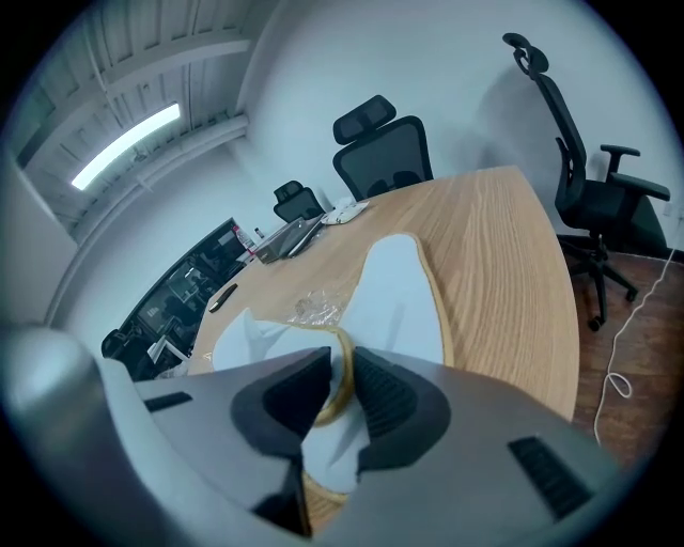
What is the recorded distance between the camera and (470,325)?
0.099m

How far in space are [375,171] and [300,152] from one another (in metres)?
1.376

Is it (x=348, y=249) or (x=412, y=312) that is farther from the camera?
(x=348, y=249)

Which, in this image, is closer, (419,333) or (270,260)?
(419,333)

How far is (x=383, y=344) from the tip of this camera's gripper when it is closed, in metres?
0.045

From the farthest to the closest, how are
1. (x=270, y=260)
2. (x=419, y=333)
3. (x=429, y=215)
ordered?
(x=270, y=260)
(x=429, y=215)
(x=419, y=333)

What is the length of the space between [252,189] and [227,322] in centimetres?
298.6

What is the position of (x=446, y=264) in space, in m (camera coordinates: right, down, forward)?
(0.115, -0.007, 0.159)

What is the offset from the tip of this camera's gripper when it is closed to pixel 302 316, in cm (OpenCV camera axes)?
(-4.7, 1.1, 11.3)

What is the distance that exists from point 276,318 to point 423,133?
989 millimetres

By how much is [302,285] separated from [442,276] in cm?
23.3

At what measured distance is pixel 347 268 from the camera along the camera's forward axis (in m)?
0.263

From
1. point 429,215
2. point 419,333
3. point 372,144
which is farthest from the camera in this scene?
point 372,144

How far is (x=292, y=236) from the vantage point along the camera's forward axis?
0.567m

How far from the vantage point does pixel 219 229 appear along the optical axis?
2.375 m

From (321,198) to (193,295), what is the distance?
2713mm

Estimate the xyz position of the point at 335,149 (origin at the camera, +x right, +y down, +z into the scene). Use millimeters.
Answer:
(-62, -1213, 1378)

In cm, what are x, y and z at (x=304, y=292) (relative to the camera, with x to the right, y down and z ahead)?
(-6.5, 3.7, 27.7)

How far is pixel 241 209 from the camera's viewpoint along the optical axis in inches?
97.45

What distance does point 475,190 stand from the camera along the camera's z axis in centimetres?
24.6

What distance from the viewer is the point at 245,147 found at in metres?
2.135

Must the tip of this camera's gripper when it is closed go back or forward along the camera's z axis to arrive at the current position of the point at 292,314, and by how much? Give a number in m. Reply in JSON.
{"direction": "forward", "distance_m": 0.132}

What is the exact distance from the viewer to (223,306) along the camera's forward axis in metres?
0.508

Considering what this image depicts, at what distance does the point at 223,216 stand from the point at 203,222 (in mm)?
362

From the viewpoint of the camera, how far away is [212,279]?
235.4cm

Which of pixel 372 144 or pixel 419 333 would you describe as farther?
pixel 372 144

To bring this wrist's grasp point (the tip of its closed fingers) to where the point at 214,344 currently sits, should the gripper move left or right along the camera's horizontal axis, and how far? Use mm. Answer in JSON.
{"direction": "left", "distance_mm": 286}
